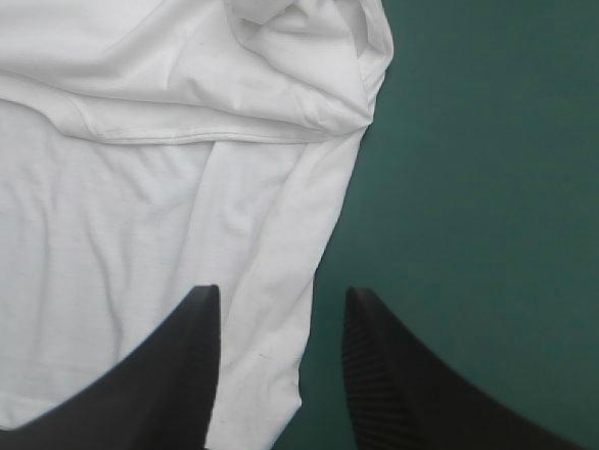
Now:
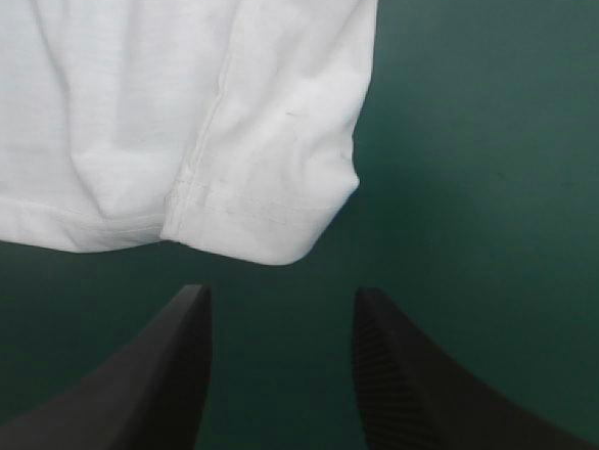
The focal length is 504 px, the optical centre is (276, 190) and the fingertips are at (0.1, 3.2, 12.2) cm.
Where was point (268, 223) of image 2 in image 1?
[245, 429]
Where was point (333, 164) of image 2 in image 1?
[287, 390]
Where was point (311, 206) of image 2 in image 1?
[272, 418]
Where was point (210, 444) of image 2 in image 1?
out of view
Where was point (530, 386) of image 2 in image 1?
out of view
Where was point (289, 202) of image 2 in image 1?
[259, 415]
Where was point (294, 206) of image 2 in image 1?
[262, 418]
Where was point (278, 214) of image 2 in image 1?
[252, 423]
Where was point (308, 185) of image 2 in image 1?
[271, 404]
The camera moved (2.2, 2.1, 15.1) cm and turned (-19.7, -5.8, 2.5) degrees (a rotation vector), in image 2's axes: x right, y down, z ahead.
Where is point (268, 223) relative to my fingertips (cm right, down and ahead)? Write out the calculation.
Same point in image 1: (245, 429)
Lens distortion: small
Without the rotation = (245, 429) rotated by (19.7, 5.8, -2.5) degrees = (303, 240)
Parallax in x = 303 - 268 = 35 px
Pixels from centre = 303 - 276 = 27 px
Depth = (focal length · move right - pixels from centre · move ahead) / parallax = (504 · 2.2 - 27 · 15.1) / 35 = (1108.8 - 407.7) / 35 = 701.1 / 35 = 20.0 cm
Right of the camera = (x - centre x) · depth / focal length = (268 - 276) · 20.0 / 504 = -0.3 cm
Down from the camera = (y - centre y) · depth / focal length = (223 - 190) · 20.0 / 504 = 1.3 cm
Offset = (right, down, depth) - fingertips = (-0.3, 1.3, 20.0) - (0.1, 3.2, 12.2) = (-0.4, -1.9, 7.8) cm
Would the fingertips close on that exact spot? no
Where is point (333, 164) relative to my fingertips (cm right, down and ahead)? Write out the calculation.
Same point in image 1: (287, 390)
Lens distortion: small
Without the rotation = (287, 390) rotated by (19.7, 5.8, -2.5) degrees = (341, 206)
Parallax in y = 206 - 164 = 42 px
Pixels from centre = 206 - 190 = 16 px
Depth = (focal length · move down - pixels from centre · move ahead) / parallax = (504 · 2.1 - 16 · 15.1) / 42 = (1058.4 - 241.6) / 42 = 816.8 / 42 = 19.4 cm
Right of the camera = (x - centre x) · depth / focal length = (333 - 276) · 19.4 / 504 = 2.2 cm
Down from the camera = (y - centre y) · depth / focal length = (164 - 190) · 19.4 / 504 = -1.0 cm
Offset = (right, down, depth) - fingertips = (2.2, -1.0, 19.4) - (0.1, 3.2, 12.2) = (2.1, -4.2, 7.2) cm
Would the fingertips close on that exact spot? no
